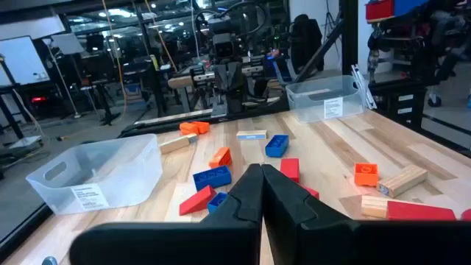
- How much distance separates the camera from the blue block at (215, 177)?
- 36.7 cm
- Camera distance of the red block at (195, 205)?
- 33.2 cm
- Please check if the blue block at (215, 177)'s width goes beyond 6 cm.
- nope
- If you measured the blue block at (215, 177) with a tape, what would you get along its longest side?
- 5.6 cm
